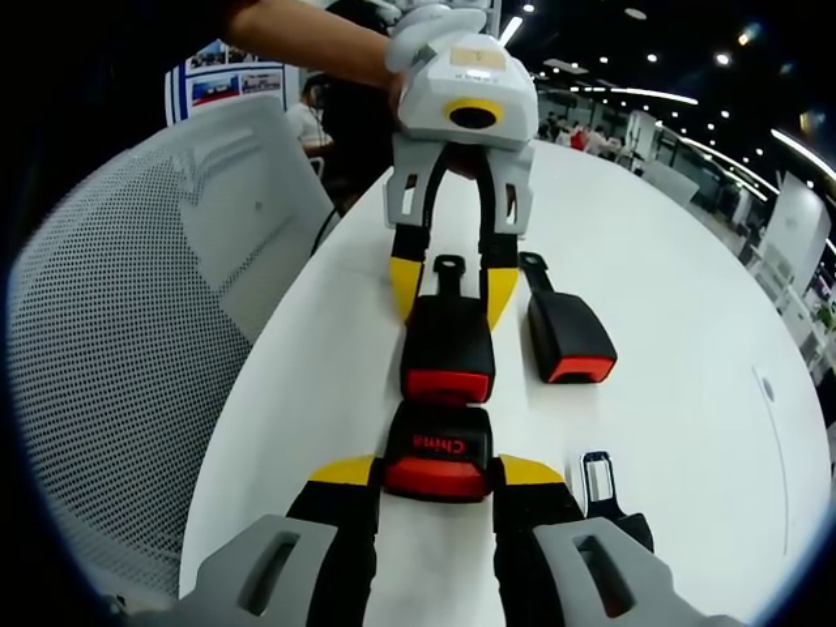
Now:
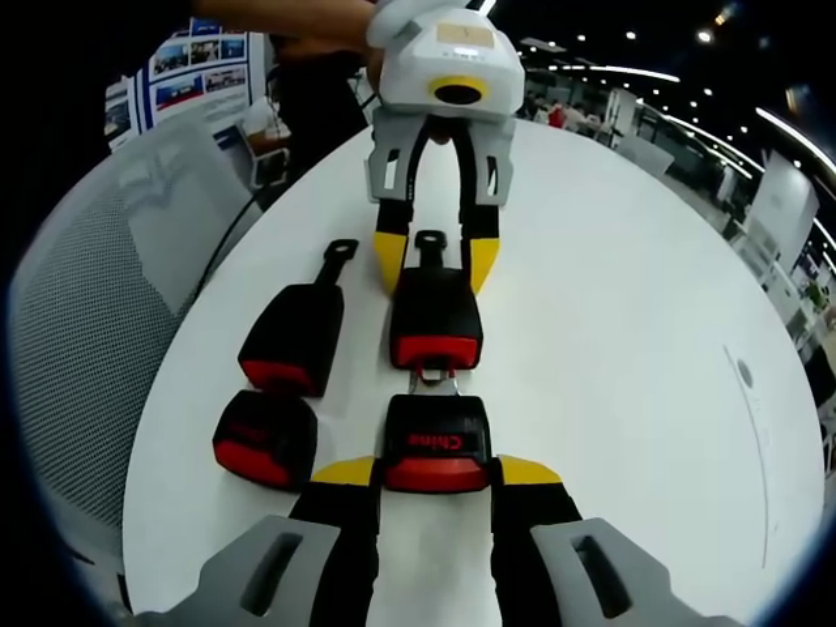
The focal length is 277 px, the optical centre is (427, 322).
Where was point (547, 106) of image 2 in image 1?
[569, 128]
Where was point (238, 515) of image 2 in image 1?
[388, 543]
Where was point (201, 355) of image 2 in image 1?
[307, 363]
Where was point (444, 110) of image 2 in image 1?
moved
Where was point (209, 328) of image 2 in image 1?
[311, 332]
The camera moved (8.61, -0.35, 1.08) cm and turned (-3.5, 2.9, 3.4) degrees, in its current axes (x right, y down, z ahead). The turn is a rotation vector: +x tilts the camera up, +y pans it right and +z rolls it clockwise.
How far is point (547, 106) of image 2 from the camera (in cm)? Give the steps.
Match in image 1: (569, 128)
Lens distortion: too large to triangulate
Depth by eye ≈ 325.5 cm
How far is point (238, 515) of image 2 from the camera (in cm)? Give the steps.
Match in image 1: (388, 543)
Lens distortion: too large to triangulate
Depth by eye ≈ 9.7 cm
